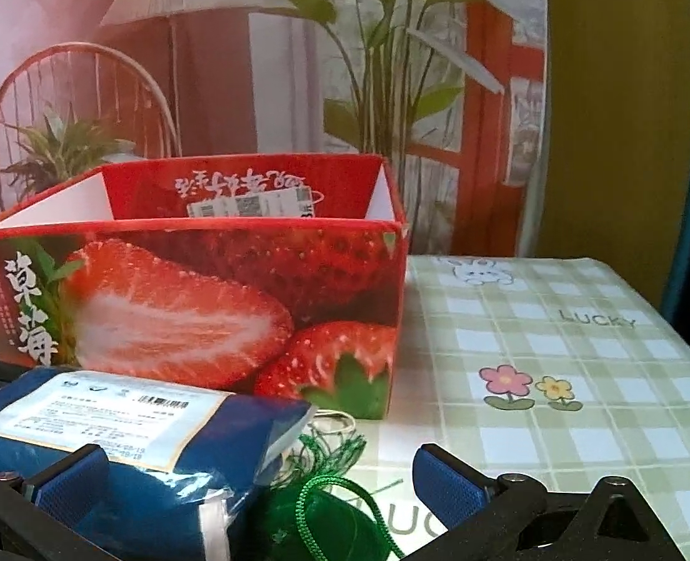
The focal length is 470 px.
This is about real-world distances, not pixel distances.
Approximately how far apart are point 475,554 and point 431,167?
59.8 cm

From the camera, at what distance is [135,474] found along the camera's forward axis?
0.127 metres

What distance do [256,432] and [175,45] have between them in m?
0.576

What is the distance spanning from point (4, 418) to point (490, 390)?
29.4cm

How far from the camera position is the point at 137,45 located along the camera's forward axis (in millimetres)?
548

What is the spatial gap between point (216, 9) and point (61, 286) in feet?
1.498

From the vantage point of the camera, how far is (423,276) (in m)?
0.501

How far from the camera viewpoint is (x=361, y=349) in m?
0.262

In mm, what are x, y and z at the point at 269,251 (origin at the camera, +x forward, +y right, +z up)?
(240, -39, 15)

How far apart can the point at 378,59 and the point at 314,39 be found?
0.085 metres

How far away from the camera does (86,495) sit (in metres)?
0.098

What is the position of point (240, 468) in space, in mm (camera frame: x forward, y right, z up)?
(138, -32, -60)

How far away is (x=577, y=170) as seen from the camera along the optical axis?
579 mm

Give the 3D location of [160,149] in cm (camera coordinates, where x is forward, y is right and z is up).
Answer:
(61.6, -25.7, 19.4)

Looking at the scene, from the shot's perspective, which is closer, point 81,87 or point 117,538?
point 117,538

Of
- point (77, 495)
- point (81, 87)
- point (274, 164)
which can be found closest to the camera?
point (77, 495)

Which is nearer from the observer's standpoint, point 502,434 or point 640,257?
point 502,434

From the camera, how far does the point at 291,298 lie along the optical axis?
0.251m

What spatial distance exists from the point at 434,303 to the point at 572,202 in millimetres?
320

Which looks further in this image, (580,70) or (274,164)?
(580,70)

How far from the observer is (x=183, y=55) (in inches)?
21.91

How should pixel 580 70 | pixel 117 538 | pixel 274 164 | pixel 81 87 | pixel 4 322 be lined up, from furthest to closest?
1. pixel 81 87
2. pixel 580 70
3. pixel 274 164
4. pixel 4 322
5. pixel 117 538

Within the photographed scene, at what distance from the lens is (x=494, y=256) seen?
646mm
